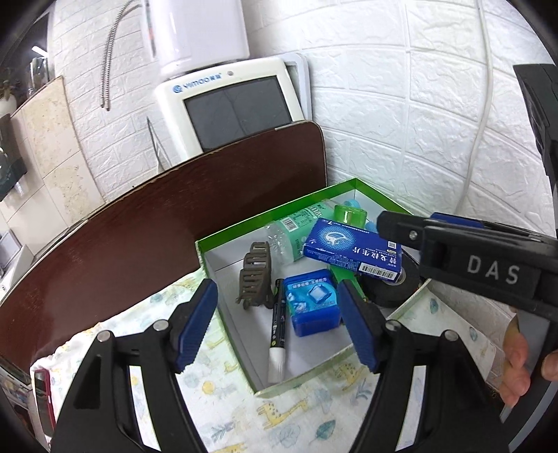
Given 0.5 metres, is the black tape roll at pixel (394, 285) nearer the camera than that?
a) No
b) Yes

b) Yes

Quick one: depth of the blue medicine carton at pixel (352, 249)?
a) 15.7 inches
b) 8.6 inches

b) 8.6 inches

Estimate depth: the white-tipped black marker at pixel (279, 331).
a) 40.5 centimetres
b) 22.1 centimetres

b) 22.1 centimetres

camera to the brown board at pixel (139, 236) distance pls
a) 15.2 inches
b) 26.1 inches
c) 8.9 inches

c) 8.9 inches

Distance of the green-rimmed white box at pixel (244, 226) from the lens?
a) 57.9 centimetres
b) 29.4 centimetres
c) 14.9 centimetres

b) 29.4 centimetres

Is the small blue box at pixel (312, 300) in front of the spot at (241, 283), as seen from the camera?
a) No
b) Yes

b) Yes

